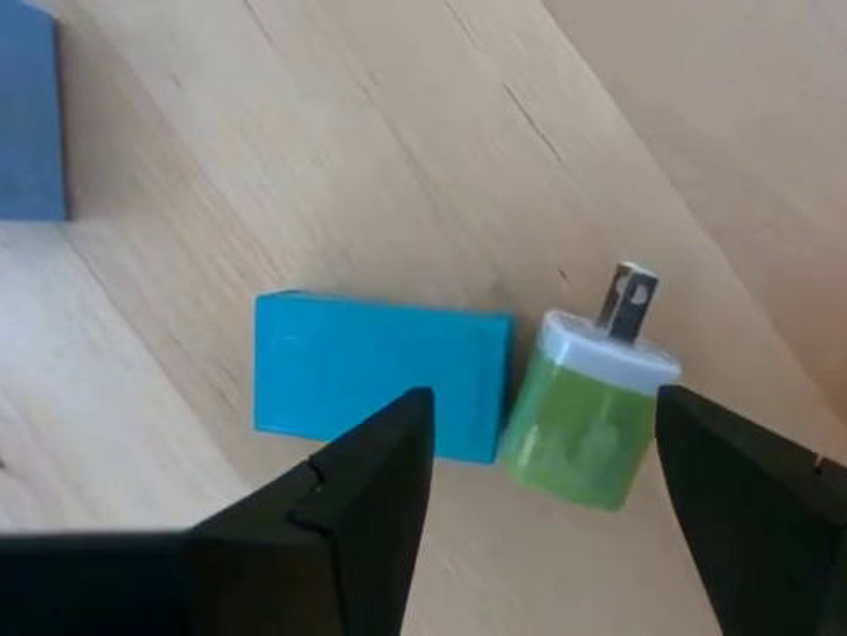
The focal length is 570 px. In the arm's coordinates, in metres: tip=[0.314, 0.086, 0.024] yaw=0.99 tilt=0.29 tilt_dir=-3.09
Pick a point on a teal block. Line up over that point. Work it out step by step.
Teal block: pixel (346, 352)
Going straight down, the gripper lands at: (557, 401)
Offset right in the image ≈ -0.051 m
Offset up in the image ≈ 0.006 m
Image right, in the arm's axes = (cos(yaw), sin(yaw)) = (cos(0.99), sin(0.99)) = (0.549, 0.836)
Image up, in the arm's axes = (-sin(yaw), cos(yaw)) = (-0.836, 0.549)
Move = offset right * image right + offset up * image up = -0.051 * (0.549, 0.836) + 0.006 * (-0.836, 0.549) = (-0.033, -0.039) m
Target = tip + move = (0.314, 0.086) + (-0.033, -0.039) = (0.281, 0.047) m
Distance to move = sqrt((-0.033)^2 + (-0.039)^2) = 0.051 m
Lined up before moving (within 0.02 m)? 0.051 >= 0.02, so no
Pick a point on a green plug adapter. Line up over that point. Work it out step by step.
Green plug adapter: pixel (577, 435)
Going straight down, the gripper lands at: (557, 401)
Offset right in the image ≈ 0.004 m
Offset up in the image ≈ -0.007 m
Image right, in the arm's axes = (cos(yaw), sin(yaw)) = (cos(0.99), sin(0.99)) = (0.549, 0.836)
Image up, in the arm's axes = (-sin(yaw), cos(yaw)) = (-0.836, 0.549)
Move = offset right * image right + offset up * image up = 0.004 * (0.549, 0.836) + (-0.007) * (-0.836, 0.549) = (0.008, 0.000) m
Target = tip + move = (0.314, 0.086) + (0.008, 0.000) = (0.322, 0.086) m
Distance to move = sqrt(0.008^2 + 0.000^2) = 0.008 m
Lined up before moving (within 0.02 m)? 0.008 < 0.02, so yes
